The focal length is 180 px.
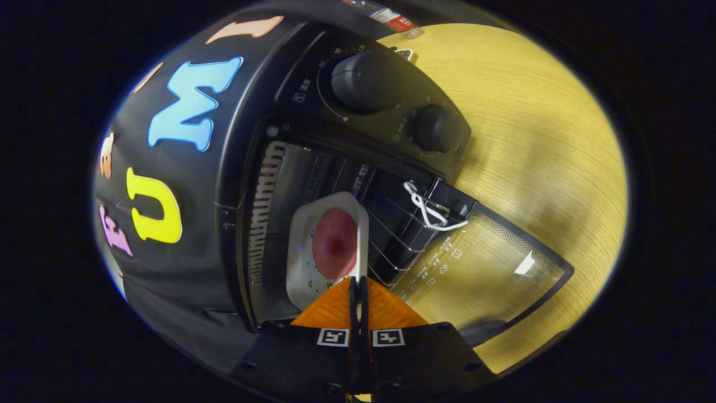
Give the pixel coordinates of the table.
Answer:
[549, 157]

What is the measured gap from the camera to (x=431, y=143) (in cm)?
9.5

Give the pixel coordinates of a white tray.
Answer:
(305, 257)

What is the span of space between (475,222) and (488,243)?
25 mm

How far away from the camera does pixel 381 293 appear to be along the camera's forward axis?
0.111m

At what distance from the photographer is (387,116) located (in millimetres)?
83

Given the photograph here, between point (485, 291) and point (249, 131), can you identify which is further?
point (485, 291)

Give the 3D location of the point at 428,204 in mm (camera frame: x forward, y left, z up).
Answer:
(131, -50, 0)

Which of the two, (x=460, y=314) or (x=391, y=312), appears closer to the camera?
(x=391, y=312)

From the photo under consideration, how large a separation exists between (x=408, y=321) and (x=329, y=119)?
0.123 m

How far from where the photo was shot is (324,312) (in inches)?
3.38

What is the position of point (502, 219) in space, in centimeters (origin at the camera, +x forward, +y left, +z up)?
(11.5, -11.5, -1.4)

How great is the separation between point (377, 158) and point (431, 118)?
4.2 centimetres

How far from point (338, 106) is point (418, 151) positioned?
0.061m

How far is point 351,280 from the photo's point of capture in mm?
127

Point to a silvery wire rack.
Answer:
[403,224]

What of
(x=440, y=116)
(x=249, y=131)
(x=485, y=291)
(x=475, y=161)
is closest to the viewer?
(x=249, y=131)

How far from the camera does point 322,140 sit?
76 mm

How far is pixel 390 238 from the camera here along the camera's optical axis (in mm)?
171

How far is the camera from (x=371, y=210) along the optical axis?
195 mm

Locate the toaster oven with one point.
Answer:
(313, 157)
